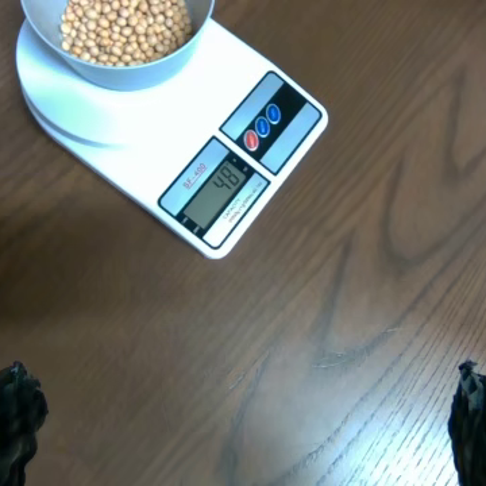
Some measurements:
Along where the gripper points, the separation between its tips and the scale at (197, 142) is 25.2 cm.
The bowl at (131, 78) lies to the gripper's left.
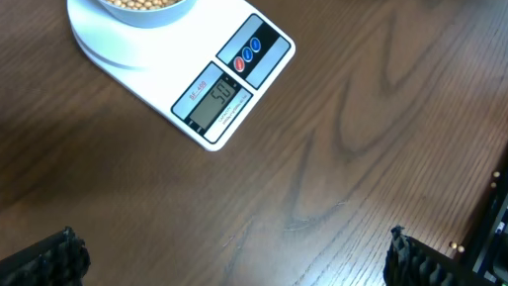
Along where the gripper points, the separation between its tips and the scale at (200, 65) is 25.4 cm.
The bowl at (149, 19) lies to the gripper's left.
